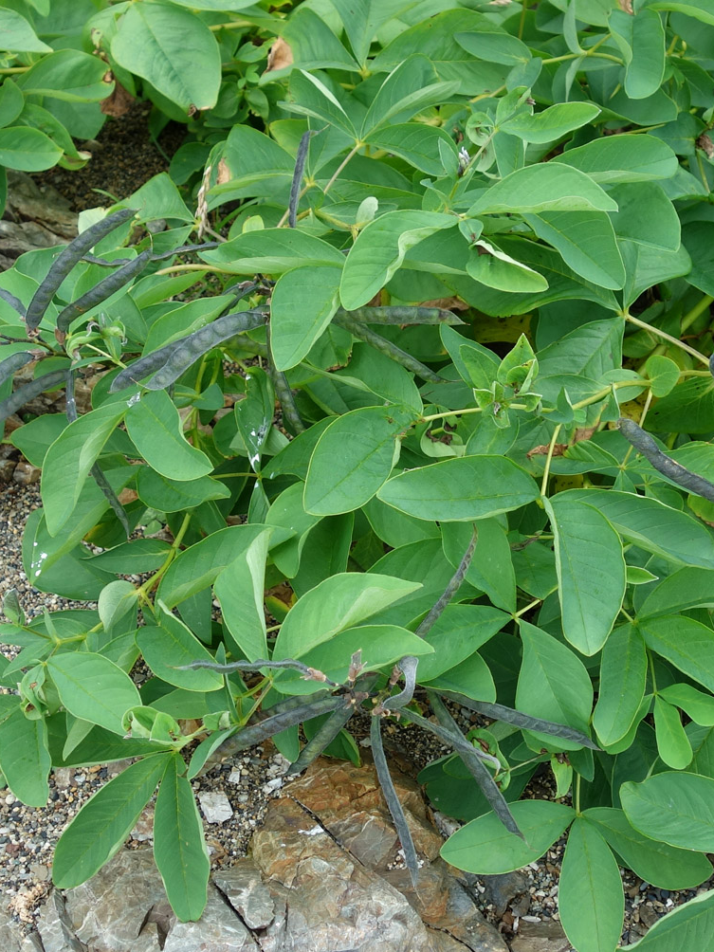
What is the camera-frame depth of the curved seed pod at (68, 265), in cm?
56.4
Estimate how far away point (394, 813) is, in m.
0.536
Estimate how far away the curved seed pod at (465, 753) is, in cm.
55.3
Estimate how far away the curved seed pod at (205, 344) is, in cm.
56.0
